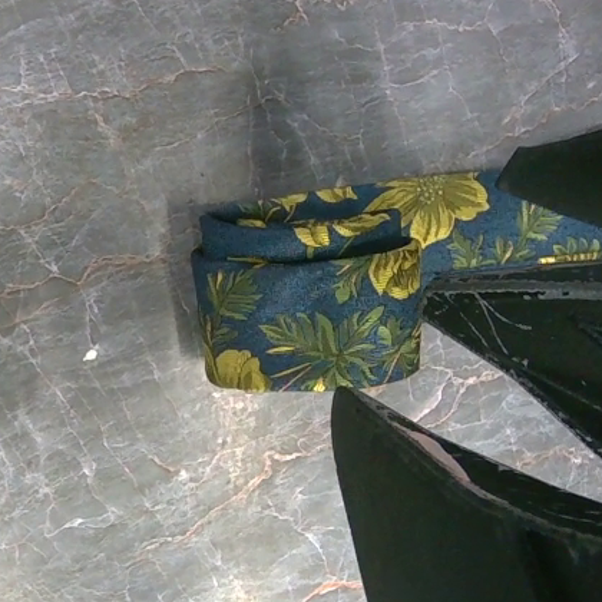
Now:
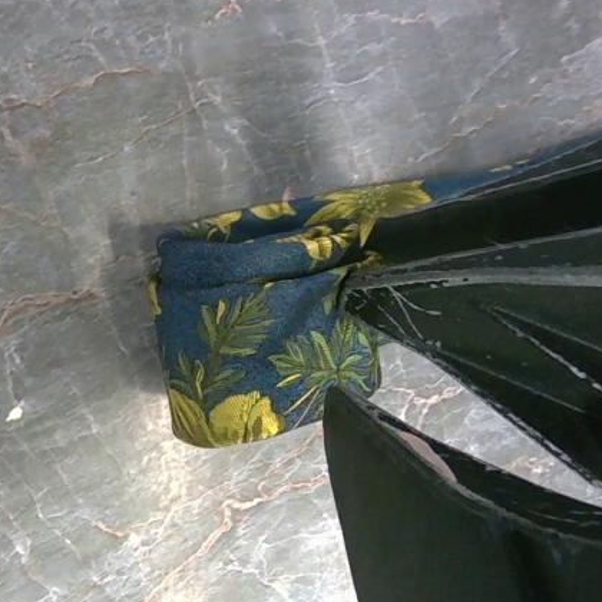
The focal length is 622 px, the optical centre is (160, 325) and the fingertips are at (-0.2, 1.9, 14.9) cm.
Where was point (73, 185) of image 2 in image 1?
[152, 165]
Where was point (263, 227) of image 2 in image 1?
[323, 209]
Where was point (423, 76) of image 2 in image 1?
[478, 79]
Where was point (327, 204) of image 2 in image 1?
[387, 190]
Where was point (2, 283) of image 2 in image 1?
[87, 244]
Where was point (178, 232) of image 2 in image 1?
[235, 210]
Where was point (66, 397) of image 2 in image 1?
[134, 345]
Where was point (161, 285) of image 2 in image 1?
[200, 256]
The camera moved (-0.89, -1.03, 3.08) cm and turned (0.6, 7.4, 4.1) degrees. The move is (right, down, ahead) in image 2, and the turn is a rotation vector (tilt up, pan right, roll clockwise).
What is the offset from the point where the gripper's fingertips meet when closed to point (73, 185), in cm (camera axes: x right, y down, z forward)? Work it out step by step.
Match in image 1: (152, 165)
Lens distortion: small, but the shift is too small to rely on once the turn is undone
Depth by eye ≈ 17.3 cm
Right of the camera = (x − centre x) × depth / focal length = (73 − 160) × 17.3 / 622 = -2.4 cm
Down from the camera = (y − centre y) × depth / focal length = (185 − 325) × 17.3 / 622 = -3.9 cm
From the fingertips = (right, down, depth) − fingertips = (-2.4, -3.9, 17.3) − (-0.2, 1.9, 14.9) = (-2.2, -5.8, 2.4) cm
Would closing now pinch that exact spot? no
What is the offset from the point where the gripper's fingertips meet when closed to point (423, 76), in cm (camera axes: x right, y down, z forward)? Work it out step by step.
Match in image 1: (478, 79)
Lens distortion: small
Without the rotation = (478, 79) rotated by (-0.6, -7.4, -4.1) degrees = (365, 81)
Shift in x = 365 − 423 = -58 px
Pixels from centre = 365 − 160 = 205 px
Depth = (focal length × move right − pixels from centre × move ahead) / shift = (622 × (-0.89) − 205 × 3.08) / (-58) = (-553.58 − 631.4) / (-58) = -1184.98 / (-58) = 20.4 cm
Right of the camera = (x − centre x) × depth / focal length = (423 − 160) × 20.4 / 622 = 8.6 cm
Down from the camera = (y − centre y) × depth / focal length = (76 − 325) × 20.4 / 622 = -8.2 cm
From the fingertips = (right, down, depth) − fingertips = (8.6, -8.2, 20.4) − (-0.2, 1.9, 14.9) = (8.8, -10.1, 5.5) cm
Would closing now pinch that exact spot? no
